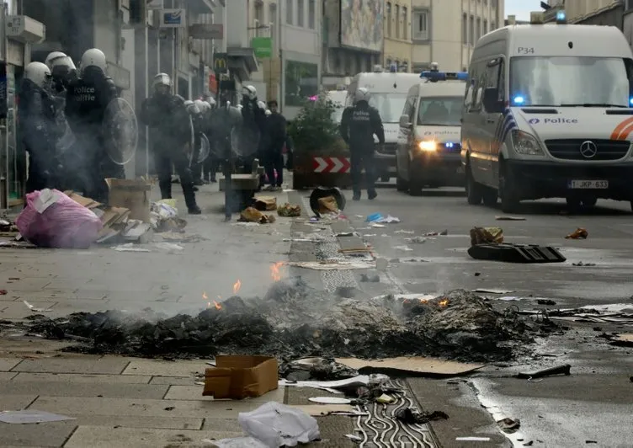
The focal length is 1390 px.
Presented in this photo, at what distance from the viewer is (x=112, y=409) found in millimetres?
5148

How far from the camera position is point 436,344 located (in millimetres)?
6824

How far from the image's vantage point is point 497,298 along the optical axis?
9367mm

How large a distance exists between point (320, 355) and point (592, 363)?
1.28m

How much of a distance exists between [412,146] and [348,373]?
19.9 metres

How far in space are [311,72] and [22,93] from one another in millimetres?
55872

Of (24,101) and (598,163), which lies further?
(598,163)

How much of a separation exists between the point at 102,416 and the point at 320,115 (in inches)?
919

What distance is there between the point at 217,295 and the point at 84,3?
464 centimetres

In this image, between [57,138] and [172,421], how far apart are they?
1112cm

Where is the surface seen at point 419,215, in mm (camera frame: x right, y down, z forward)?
(1449, -124, 19578)

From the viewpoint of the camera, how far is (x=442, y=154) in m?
25.7

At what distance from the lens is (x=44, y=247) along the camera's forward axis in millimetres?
12664

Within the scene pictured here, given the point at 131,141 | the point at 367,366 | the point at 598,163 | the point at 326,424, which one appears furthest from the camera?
the point at 598,163

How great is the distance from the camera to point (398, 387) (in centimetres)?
588

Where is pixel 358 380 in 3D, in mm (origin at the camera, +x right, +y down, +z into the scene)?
(175, 657, 5863)

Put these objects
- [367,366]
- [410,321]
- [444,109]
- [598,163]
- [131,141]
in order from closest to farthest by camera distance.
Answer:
[367,366] → [410,321] → [131,141] → [598,163] → [444,109]

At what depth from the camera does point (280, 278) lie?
9.79 metres

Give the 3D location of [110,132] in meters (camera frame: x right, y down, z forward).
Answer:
(-2.24, -0.99, 15.14)

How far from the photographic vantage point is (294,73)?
7206 cm

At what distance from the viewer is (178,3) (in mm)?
39375

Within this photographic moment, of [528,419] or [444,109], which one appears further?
[444,109]

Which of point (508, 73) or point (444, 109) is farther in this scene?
point (444, 109)
